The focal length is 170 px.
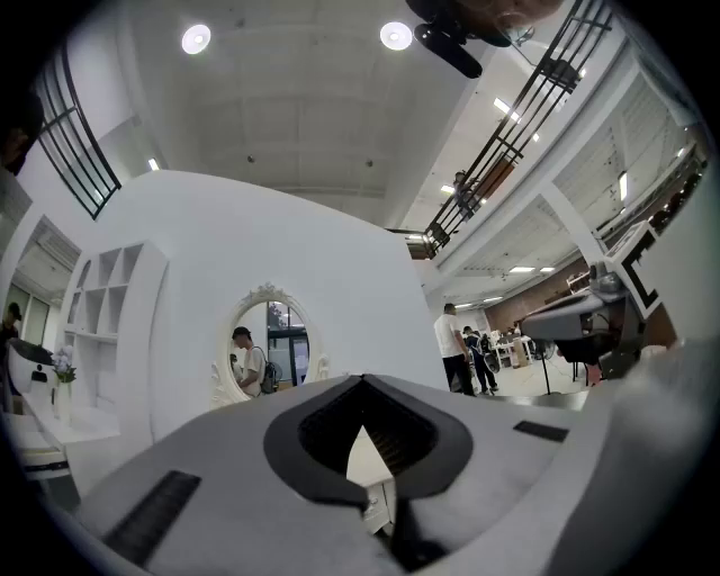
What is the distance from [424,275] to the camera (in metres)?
3.535

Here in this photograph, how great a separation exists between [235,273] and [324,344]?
0.739 meters

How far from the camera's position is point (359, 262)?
1194mm

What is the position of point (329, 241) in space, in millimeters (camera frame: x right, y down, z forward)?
(-235, -346, 1223)

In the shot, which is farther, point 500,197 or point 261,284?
point 500,197

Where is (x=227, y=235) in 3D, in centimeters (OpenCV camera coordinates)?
(-100.8, -39.6, 106.6)

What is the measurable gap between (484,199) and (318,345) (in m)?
3.555

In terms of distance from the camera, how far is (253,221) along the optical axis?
3.843 ft

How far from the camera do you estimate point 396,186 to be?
15.207 feet

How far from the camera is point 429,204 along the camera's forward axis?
510.3cm

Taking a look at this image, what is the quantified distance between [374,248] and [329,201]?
450.5 centimetres

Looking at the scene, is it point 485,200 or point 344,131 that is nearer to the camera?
point 485,200

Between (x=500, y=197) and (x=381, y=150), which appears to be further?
(x=381, y=150)

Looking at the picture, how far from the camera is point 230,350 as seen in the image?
769mm

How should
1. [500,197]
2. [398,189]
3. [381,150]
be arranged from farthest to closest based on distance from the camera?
1. [398,189]
2. [381,150]
3. [500,197]

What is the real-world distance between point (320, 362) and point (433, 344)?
0.718 meters

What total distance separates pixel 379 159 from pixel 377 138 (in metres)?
0.564

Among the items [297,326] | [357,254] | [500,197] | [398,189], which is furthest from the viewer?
[398,189]

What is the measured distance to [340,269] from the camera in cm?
113.4

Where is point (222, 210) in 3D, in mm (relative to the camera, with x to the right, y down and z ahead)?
(-1202, -669, 1158)

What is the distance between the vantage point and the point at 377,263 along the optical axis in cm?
122.2

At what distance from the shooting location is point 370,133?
323.4cm

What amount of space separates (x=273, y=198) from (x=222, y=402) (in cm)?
155.3
